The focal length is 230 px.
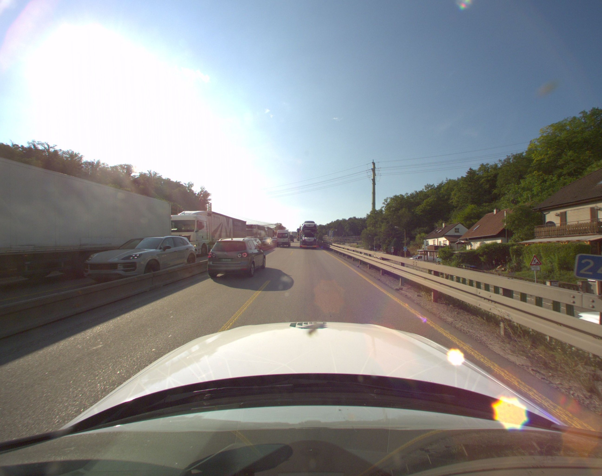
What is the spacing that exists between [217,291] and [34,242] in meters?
6.47

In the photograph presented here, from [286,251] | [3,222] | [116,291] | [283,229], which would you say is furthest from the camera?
[283,229]

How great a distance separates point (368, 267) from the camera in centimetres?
1165

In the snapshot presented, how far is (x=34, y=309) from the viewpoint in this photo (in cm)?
397

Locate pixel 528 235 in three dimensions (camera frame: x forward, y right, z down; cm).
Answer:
(2639, 2618, -12)

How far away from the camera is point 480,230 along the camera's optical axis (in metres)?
36.2

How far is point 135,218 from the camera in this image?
11.9 metres

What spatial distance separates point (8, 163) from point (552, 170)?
295ft

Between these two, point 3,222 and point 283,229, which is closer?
point 3,222

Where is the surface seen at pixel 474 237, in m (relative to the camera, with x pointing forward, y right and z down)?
(37.79, 28.33, 0.16)

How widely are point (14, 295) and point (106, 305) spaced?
385cm

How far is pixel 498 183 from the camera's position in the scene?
220 ft

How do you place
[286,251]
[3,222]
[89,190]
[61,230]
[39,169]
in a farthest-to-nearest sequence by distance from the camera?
[286,251]
[89,190]
[61,230]
[39,169]
[3,222]

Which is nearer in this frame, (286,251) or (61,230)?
(61,230)

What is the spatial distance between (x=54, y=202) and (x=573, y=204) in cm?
3585

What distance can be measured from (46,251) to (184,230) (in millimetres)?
10249

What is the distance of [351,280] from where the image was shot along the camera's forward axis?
8.13 m

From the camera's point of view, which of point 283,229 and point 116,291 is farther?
point 283,229

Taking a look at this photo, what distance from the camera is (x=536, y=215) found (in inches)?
1034

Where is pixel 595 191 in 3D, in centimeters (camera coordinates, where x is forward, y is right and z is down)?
(1922, 2474, -382)

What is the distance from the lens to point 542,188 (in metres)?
36.9

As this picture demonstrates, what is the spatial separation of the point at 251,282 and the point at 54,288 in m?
6.21

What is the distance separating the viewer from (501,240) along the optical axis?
3109 centimetres
